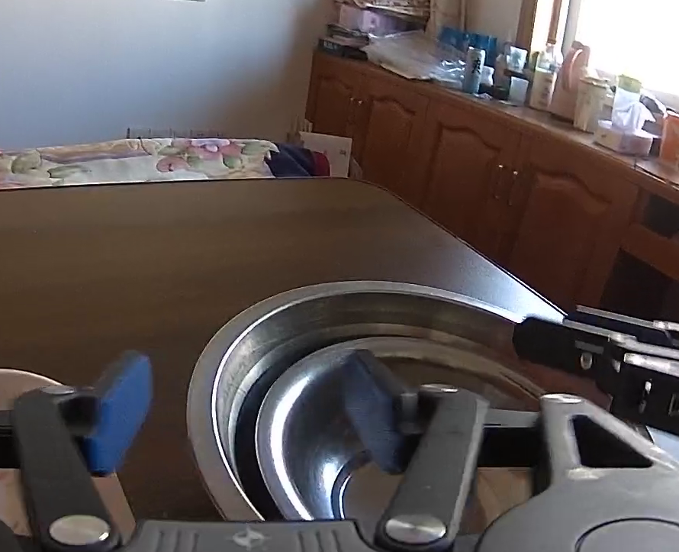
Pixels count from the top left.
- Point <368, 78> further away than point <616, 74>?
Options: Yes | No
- Yes
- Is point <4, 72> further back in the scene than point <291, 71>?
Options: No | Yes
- No
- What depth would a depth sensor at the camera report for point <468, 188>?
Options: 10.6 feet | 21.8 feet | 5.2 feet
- 5.2 feet
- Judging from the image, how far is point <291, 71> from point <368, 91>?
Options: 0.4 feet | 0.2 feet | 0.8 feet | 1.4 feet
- 1.4 feet
